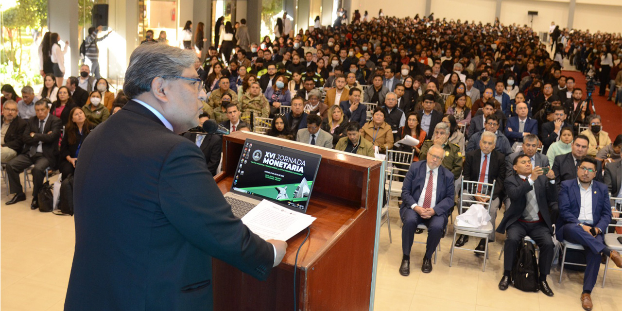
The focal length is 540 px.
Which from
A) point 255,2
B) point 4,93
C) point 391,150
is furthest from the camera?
point 255,2

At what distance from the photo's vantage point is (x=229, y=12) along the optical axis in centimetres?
2047

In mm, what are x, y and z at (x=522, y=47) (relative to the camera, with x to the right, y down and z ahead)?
(7827, -3990, 20172)

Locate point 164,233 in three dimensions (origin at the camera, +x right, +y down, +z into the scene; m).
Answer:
(-0.41, 0.22, 1.50)

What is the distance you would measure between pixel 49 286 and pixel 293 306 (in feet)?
9.32

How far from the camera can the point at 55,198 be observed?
598cm

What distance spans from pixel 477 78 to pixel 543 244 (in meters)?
6.80

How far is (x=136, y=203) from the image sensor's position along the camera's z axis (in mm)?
1475

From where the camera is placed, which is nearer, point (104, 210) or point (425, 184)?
point (104, 210)

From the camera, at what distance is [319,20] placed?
27.0 meters

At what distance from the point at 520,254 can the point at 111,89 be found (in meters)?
11.4

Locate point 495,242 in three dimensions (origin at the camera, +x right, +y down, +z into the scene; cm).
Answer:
(196, 92, 577)

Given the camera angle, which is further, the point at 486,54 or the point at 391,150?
the point at 486,54

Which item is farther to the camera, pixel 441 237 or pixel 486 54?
pixel 486 54

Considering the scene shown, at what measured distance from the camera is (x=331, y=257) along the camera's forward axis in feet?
6.70

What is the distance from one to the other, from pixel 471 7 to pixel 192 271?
37.3 meters

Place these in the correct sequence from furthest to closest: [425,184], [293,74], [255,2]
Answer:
[255,2], [293,74], [425,184]

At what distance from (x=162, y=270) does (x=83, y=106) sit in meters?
7.53

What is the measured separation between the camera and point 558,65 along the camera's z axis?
1355 centimetres

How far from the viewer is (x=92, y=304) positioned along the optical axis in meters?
1.57

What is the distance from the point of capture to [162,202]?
1463 mm

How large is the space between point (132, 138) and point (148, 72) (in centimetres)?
21

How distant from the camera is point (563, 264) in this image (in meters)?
4.82
